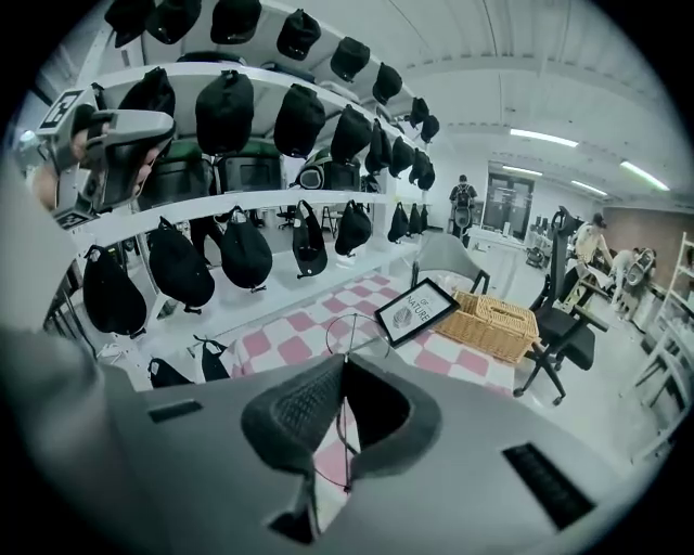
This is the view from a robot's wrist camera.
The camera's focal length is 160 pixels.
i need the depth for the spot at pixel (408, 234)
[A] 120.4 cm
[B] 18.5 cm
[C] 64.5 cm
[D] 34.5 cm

[A]

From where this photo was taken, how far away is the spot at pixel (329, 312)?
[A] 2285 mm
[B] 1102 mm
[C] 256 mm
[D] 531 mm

[D]

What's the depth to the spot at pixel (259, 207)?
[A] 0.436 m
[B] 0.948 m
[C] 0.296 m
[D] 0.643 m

[A]

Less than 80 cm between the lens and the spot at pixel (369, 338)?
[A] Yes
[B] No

[A]

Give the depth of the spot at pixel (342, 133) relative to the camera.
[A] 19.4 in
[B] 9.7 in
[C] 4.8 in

[A]

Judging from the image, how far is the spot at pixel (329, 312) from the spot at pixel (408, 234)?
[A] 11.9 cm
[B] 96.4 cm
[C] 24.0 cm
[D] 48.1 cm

[B]

